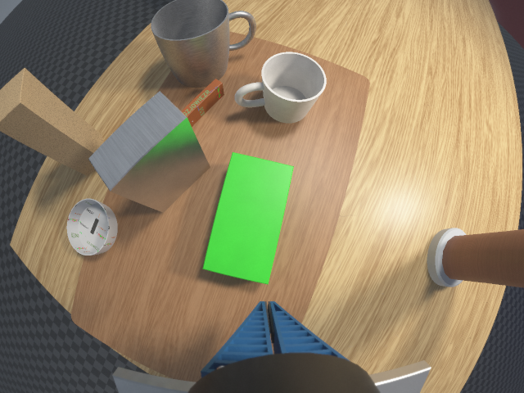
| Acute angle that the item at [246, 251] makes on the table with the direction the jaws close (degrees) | 78 degrees |
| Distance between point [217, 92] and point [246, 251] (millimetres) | 207 mm |
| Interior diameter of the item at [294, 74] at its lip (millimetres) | 72 mm |
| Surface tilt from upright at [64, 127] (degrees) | 0 degrees |
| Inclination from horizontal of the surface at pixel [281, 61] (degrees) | 84 degrees |
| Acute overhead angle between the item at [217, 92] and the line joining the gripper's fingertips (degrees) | 53 degrees |
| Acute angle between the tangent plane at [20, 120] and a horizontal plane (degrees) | 90 degrees |
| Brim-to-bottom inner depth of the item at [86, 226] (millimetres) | 23 mm |
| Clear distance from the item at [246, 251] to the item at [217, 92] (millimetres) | 79 mm |
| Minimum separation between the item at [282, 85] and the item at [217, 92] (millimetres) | 32 mm |
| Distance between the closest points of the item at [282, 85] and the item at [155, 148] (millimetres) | 74 mm |
